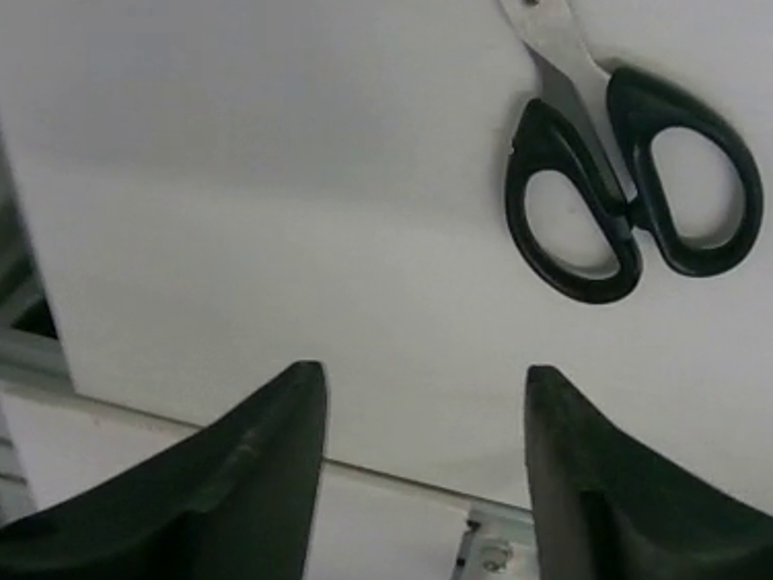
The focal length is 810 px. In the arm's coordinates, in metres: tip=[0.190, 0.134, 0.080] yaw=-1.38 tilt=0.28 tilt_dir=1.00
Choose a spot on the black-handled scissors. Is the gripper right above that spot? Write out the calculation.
Black-handled scissors: pixel (556, 136)
Where the gripper would land: (493, 162)
Error right in the image ≈ 0.016 m
Error up in the image ≈ 0.012 m
Image right, in the arm's axes = (cos(yaw), sin(yaw)) = (cos(-1.38), sin(-1.38)) = (0.190, -0.982)
Image up, in the arm's axes = (-sin(yaw), cos(yaw)) = (0.982, 0.190)
Move = error right * image right + error up * image up = 0.016 * (0.190, -0.982) + 0.012 * (0.982, 0.190) = (0.015, -0.013) m
Goal = tip + move = (0.190, 0.134) + (0.015, -0.013) = (0.205, 0.121) m
Length of the move = sqrt(0.015^2 + (-0.013)^2) = 0.01985 m
Lined up (within 0.02 m)? 0.01985 < 0.02, so yes
